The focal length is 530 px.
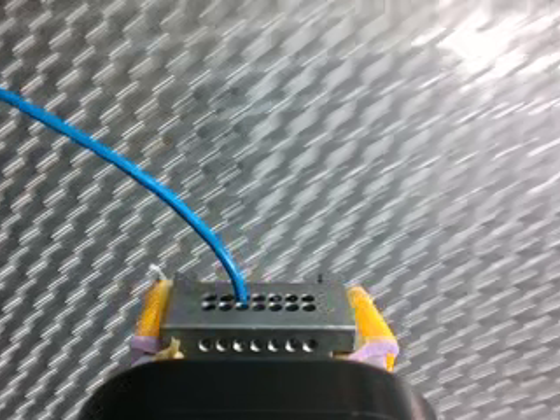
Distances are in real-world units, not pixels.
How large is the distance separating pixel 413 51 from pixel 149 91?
5.48 inches

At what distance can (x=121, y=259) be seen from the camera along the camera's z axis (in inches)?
12.03

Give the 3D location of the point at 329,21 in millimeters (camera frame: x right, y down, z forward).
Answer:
(25, -95, 272)

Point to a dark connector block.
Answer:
(256, 331)

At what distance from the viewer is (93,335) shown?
317mm

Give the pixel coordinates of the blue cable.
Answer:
[97,149]

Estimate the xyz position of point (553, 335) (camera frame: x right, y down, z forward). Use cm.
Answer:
(16.1, 7.4, 31.8)

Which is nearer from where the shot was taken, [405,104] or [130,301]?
[405,104]

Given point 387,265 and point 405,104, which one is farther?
point 387,265

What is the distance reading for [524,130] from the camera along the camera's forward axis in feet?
0.942

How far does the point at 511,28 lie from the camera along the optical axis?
0.273 metres

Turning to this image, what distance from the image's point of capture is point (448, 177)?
11.56 inches

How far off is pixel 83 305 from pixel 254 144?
0.143m

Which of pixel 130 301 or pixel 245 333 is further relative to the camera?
pixel 130 301

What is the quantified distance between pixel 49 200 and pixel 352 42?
18.8 centimetres

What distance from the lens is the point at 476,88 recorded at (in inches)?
11.07

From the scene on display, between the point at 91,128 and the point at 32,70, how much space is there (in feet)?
0.138

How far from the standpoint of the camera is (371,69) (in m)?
0.278

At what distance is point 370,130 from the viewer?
0.287 meters
